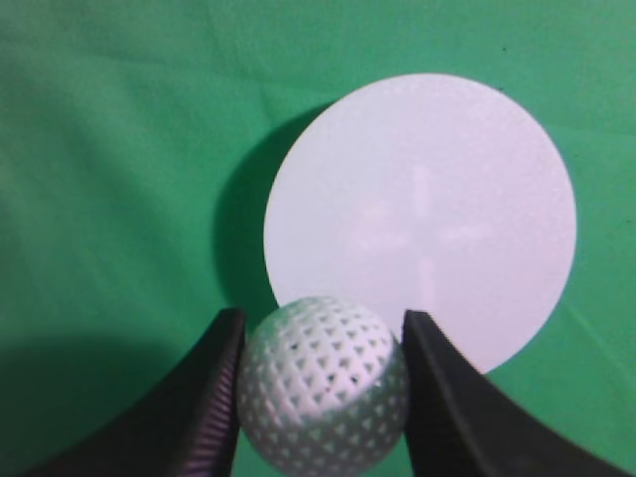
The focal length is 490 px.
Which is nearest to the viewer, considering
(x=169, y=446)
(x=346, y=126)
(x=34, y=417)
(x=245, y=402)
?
(x=169, y=446)

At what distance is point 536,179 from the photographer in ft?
0.60

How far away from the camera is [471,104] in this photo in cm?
18.0

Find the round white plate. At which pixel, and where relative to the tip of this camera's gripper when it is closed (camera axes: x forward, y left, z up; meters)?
[422, 215], offset (0.063, -0.037, 0.034)

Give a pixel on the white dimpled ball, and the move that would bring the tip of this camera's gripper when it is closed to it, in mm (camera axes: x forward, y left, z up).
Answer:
(324, 385), offset (-28, 1, 1)

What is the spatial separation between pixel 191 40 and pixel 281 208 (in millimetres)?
77

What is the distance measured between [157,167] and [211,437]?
139 millimetres

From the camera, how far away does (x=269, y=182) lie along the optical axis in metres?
0.19

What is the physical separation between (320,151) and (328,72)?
0.04m

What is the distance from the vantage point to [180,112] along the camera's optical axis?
7.67 inches

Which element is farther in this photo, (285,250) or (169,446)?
(285,250)

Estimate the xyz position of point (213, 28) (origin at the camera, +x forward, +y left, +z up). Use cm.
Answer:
(19.3, 4.1, 7.6)

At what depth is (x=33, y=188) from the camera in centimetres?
19.9

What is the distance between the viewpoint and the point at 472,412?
0.253 feet

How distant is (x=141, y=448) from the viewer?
6.5 cm

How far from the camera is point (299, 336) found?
0.10 meters

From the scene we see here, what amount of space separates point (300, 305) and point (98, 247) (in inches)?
4.89

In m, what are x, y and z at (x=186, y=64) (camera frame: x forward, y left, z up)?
(0.194, 0.052, 0.062)

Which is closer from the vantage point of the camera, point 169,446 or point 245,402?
point 169,446
